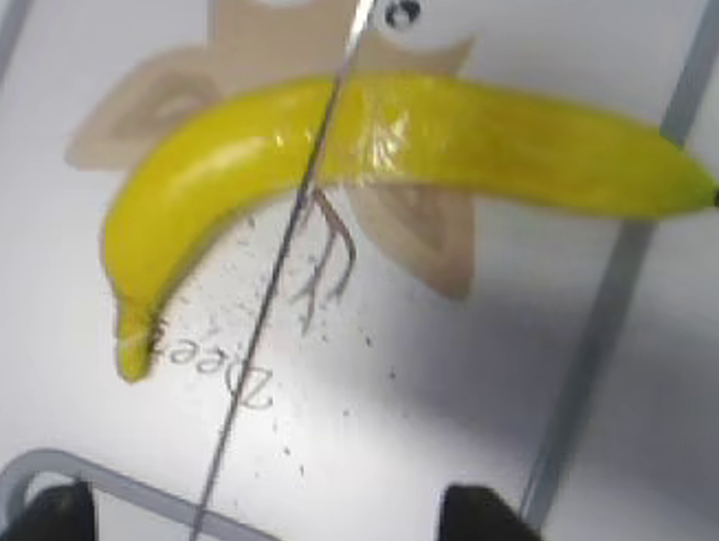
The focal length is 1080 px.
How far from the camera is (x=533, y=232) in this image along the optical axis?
343mm

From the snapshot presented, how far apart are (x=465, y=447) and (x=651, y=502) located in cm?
5.8

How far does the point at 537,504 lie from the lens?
1.122 ft

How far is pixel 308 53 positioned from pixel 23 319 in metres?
0.131

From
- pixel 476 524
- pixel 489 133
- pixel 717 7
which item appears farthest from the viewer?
pixel 717 7

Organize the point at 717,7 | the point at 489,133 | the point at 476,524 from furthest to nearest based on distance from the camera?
the point at 717,7
the point at 489,133
the point at 476,524

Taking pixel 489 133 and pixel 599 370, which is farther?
pixel 599 370

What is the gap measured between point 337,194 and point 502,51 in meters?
0.068

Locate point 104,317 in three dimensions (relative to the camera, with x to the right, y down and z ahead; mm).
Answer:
(-85, 16, 354)

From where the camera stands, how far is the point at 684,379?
0.343m

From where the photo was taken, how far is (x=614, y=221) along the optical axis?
34.1 cm

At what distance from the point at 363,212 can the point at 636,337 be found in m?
0.092

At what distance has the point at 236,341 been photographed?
35.0cm

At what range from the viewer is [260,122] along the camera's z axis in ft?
1.049

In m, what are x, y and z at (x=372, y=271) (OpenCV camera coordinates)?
(0.004, 0.000, 0.347)

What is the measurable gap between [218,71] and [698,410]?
184 millimetres

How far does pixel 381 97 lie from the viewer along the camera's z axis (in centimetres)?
31.9

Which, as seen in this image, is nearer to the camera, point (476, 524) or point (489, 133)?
point (476, 524)

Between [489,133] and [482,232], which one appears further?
[482,232]

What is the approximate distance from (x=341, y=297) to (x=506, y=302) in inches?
2.02

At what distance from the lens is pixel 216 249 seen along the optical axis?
0.351m

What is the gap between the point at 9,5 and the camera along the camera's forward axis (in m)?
0.360

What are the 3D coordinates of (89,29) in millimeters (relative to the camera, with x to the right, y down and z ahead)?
(-91, -81, 357)
